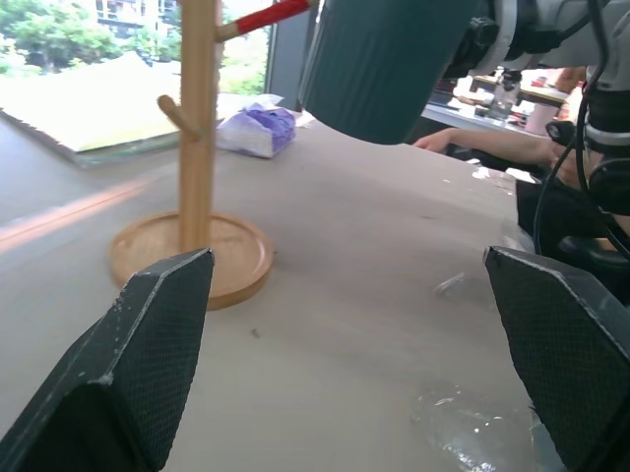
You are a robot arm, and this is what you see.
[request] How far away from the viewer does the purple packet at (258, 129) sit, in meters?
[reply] 0.516
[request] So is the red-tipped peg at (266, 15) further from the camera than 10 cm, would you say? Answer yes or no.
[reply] Yes.
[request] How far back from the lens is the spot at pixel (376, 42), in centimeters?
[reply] 21.6
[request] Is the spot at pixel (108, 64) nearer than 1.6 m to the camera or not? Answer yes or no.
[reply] Yes.
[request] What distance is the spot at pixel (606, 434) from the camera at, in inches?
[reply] 2.4
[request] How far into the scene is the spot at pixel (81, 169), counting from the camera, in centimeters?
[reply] 42.1
